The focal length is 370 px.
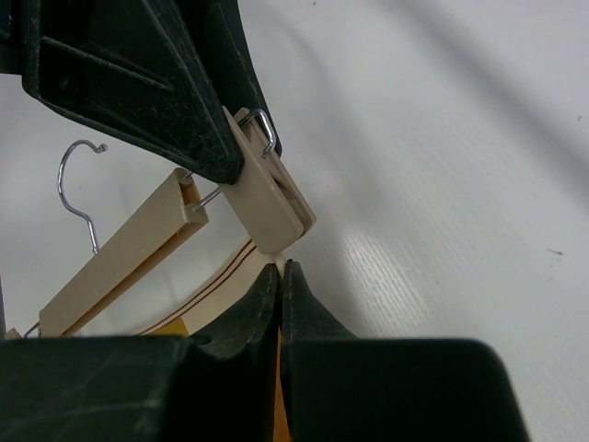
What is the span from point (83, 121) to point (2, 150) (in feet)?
1.333

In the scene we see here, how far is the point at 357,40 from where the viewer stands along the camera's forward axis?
32.3 cm

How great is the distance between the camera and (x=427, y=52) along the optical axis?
0.298 metres

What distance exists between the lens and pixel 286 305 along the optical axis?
9.8cm

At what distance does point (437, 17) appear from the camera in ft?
1.008

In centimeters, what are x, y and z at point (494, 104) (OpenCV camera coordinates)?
(14.6, -8.8, 26.5)

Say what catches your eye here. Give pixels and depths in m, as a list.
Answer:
- clip [268, 205]: 0.129 m

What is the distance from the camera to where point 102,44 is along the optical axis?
0.418 ft

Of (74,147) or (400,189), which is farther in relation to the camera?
(74,147)

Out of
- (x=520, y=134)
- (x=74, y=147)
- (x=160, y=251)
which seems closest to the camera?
(x=160, y=251)

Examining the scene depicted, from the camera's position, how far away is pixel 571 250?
0.219m

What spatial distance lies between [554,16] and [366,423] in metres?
0.358

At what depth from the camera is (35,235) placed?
0.359 meters

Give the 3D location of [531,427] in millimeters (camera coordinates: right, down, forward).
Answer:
(128, 111, 196)

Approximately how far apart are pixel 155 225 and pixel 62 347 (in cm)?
13.9

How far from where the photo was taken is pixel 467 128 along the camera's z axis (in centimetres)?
26.5

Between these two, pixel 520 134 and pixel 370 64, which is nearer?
pixel 520 134

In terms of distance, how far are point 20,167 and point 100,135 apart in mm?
110
